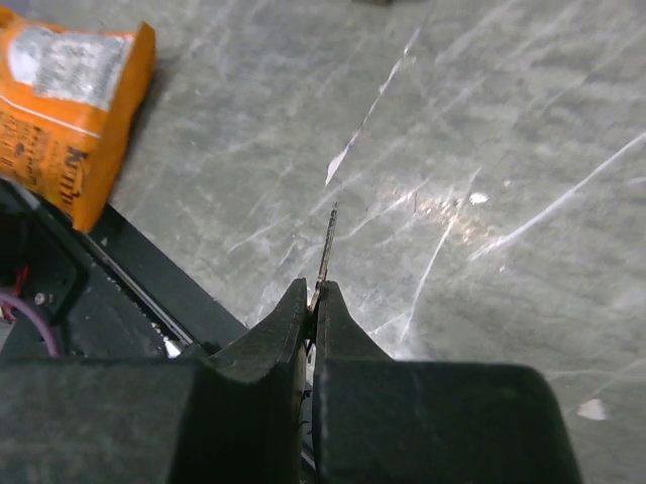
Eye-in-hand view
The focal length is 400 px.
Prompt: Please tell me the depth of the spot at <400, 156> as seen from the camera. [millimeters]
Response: Estimated at 228 mm.

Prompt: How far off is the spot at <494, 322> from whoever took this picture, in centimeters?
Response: Somewhere near 18.8 cm.

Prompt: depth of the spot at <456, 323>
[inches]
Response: I'd say 7.7 in.

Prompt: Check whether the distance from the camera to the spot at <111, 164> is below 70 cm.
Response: Yes

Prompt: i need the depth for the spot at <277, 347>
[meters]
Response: Depth: 0.084 m.

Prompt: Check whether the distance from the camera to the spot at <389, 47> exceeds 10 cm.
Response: Yes

